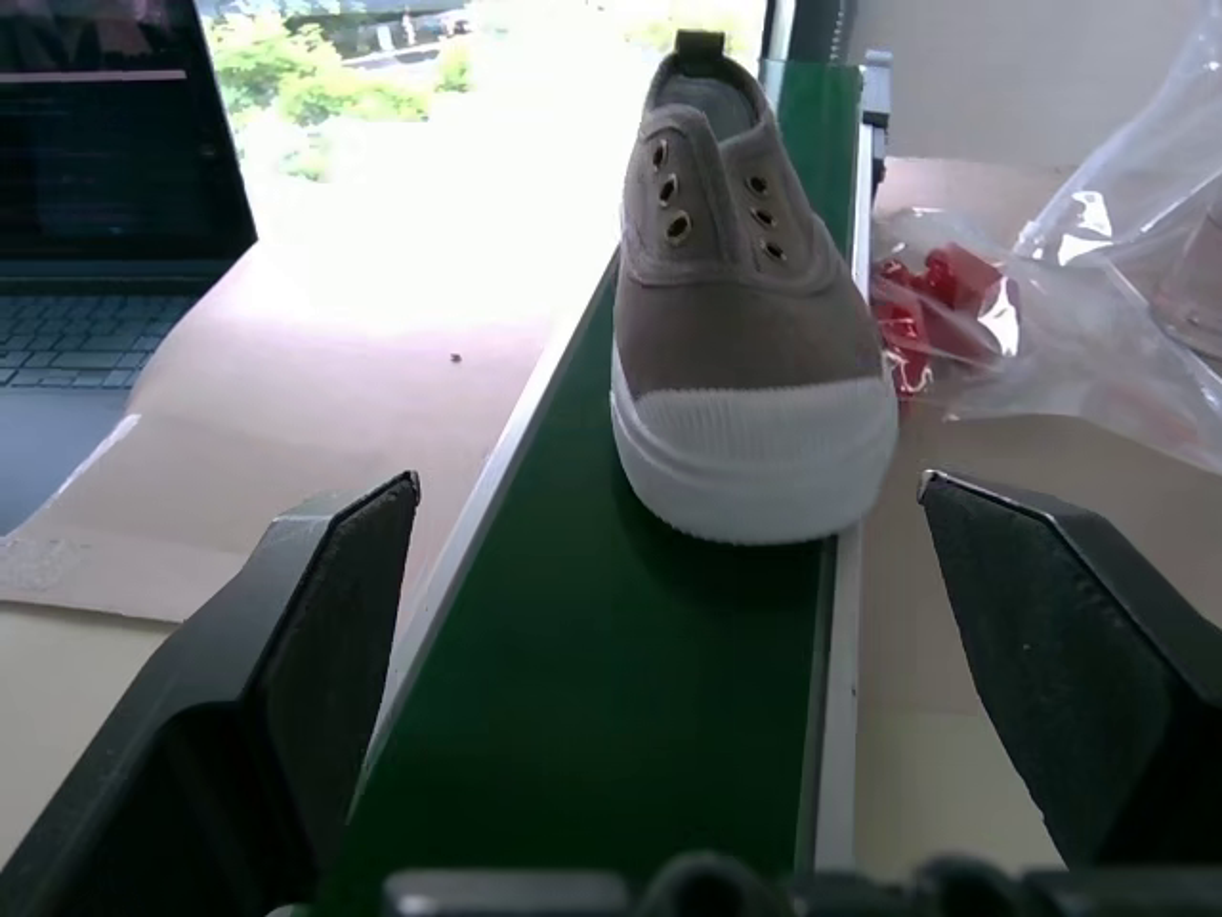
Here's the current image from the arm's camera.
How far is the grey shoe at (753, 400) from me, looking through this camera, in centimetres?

The camera is 15.8 cm from the grey shoe at (753, 400).

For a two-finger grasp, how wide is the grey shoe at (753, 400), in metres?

I'd put it at 0.058 m.

